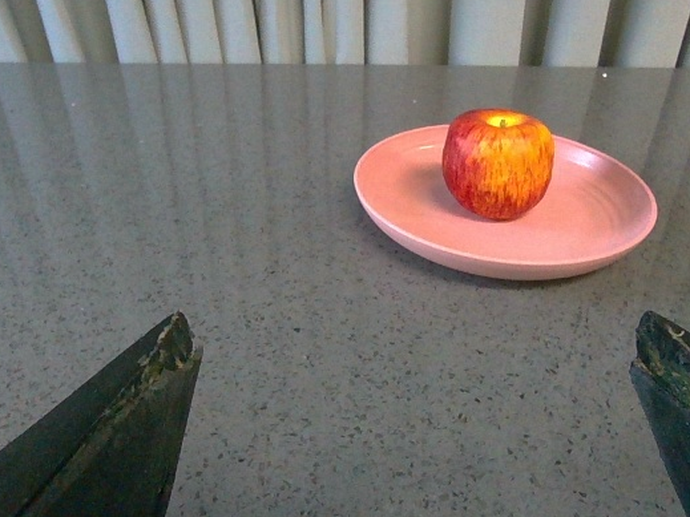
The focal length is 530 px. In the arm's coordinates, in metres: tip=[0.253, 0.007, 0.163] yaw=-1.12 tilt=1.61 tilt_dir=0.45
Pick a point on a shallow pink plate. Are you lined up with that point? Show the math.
Shallow pink plate: pixel (594, 213)
Where the gripper would land if lowered straight down: below the image
Gap right in the image ≈ 0.154 m
Gap up in the image ≈ 0.233 m
Image right, in the arm's axes = (cos(yaw), sin(yaw)) = (cos(-1.12), sin(-1.12)) = (0.436, -0.900)
Image up, in the arm's axes = (-sin(yaw), cos(yaw)) = (0.900, 0.436)
Move = gap right × image right + gap up × image up = 0.154 × (0.436, -0.900) + 0.233 × (0.900, 0.436) = (0.277, -0.037) m
Target = tip + move = (0.253, 0.007) + (0.277, -0.037) = (0.530, -0.030) m
Distance to move = √(0.277² + (-0.037)²) = 0.279 m
Lined up (within 0.02 m)? 0.279 ≥ 0.02, so no
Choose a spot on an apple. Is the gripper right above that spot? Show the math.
Apple: pixel (497, 150)
Where the gripper would land if lowered straight down: below the image
Gap right in the image ≈ 0.077 m
Gap up in the image ≈ 0.217 m
Image right, in the arm's axes = (cos(yaw), sin(yaw)) = (cos(-1.12), sin(-1.12)) = (0.436, -0.900)
Image up, in the arm's axes = (-sin(yaw), cos(yaw)) = (0.900, 0.436)
Move = gap right × image right + gap up × image up = 0.077 × (0.436, -0.900) + 0.217 × (0.900, 0.436) = (0.229, 0.025) m
Target = tip + move = (0.253, 0.007) + (0.229, 0.025) = (0.482, 0.032) m
Distance to move = √(0.229² + 0.025²) = 0.230 m
Lined up (within 0.02 m)? 0.230 ≥ 0.02, so no
